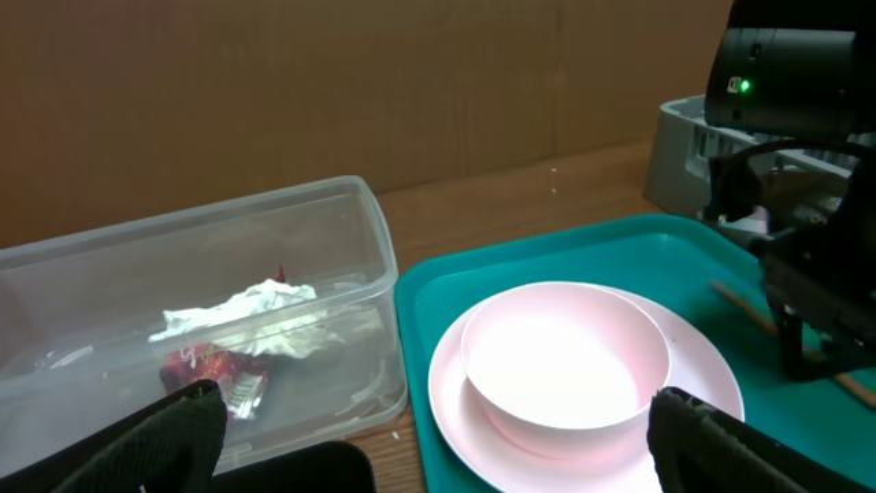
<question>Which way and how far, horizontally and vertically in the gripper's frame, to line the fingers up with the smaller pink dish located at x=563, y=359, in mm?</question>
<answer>Right 86 mm and down 133 mm.</answer>
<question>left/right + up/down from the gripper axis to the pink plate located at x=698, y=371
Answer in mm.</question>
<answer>Right 164 mm and down 121 mm.</answer>
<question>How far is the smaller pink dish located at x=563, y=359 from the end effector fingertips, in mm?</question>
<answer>234 mm.</answer>
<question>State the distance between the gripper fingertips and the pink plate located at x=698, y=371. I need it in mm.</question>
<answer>251 mm.</answer>
